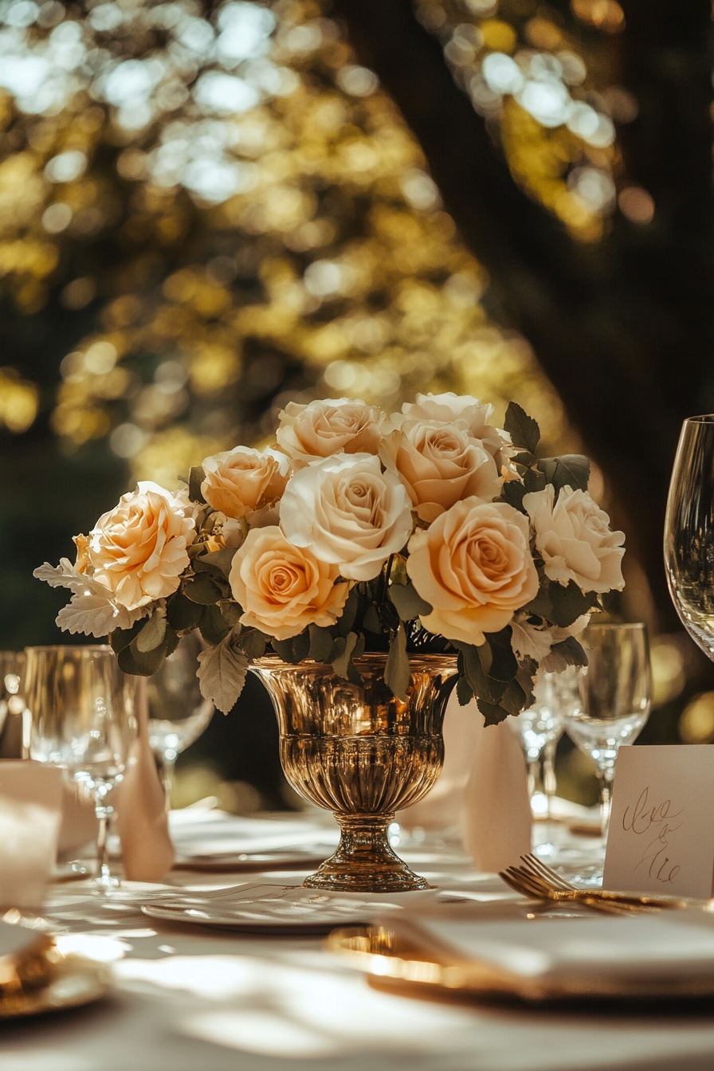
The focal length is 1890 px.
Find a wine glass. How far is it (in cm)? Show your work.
Location: (610, 703)
Endpoints: (591, 878), (621, 623)
Size in pixels = √((621 − 591)² + (878 − 623)²) = 257 px
Actual size ≈ 21.2 cm
Distance = focal length × actual size / size in pixels = 1890 × 21.2 / 257 = 155.9 cm
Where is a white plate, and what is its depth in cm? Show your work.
Location: (274, 908)
Endpoints: (141, 908), (421, 896)
Size in pixels = √((421 − 141)² + (908 − 896)²) = 280 px
Actual size ≈ 17.8 cm
Distance = focal length × actual size / size in pixels = 1890 × 17.8 / 280 = 120.2 cm
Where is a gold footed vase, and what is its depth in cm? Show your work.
Location: (361, 756)
Endpoints: (355, 660), (374, 891)
Size in pixels = √((374 − 355)² + (891 − 660)²) = 232 px
Actual size ≈ 16.3 cm
Distance = focal length × actual size / size in pixels = 1890 × 16.3 / 232 = 132.8 cm
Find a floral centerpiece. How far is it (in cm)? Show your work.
Location: (355, 551)
Endpoints: (34, 573), (621, 535)
Size in pixels = √((621 − 34)² + (573 − 535)²) = 588 px
Actual size ≈ 39.6 cm
Distance = focal length × actual size / size in pixels = 1890 × 39.6 / 588 = 127.3 cm
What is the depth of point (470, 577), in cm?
120.9
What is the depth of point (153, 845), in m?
1.444
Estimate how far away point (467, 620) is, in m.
1.218
